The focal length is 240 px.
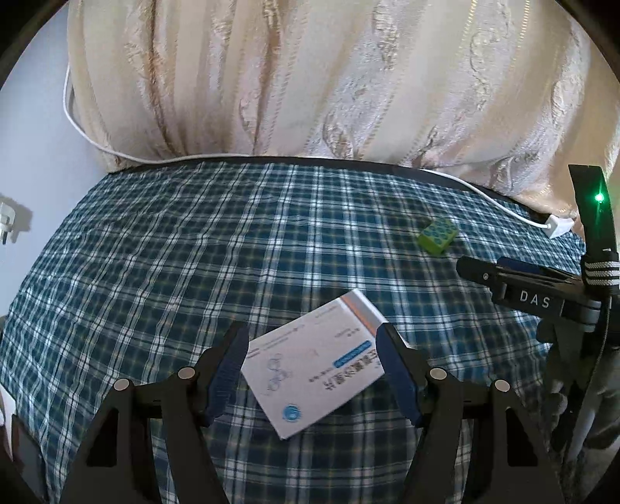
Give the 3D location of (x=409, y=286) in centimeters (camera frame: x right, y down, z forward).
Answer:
(9.1, 2.2, 20.4)

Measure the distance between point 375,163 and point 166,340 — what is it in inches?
15.39

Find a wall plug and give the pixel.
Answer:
(7, 224)

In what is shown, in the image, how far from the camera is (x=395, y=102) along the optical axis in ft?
0.945

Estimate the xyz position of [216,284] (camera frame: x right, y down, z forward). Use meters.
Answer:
(-0.081, 0.019, 0.192)

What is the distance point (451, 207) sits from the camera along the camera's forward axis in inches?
12.25

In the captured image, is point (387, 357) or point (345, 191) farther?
point (345, 191)

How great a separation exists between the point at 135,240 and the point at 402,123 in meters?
0.410

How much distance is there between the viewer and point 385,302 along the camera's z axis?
0.192 meters

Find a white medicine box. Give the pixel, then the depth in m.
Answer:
[313, 364], 0.133 m

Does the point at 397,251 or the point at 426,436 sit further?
the point at 397,251

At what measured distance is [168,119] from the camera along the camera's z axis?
0.929 ft

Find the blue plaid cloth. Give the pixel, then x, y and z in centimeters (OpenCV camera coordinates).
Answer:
[194, 263], at (-10.9, 0.1, 20.5)

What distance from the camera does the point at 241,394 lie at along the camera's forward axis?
134 mm

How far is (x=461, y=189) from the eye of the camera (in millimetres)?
357

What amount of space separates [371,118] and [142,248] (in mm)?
365

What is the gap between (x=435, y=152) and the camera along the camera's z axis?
0.336 metres

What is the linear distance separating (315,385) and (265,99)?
367 millimetres

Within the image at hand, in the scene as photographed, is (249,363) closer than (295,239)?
Yes

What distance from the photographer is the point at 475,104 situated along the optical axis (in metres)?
0.253
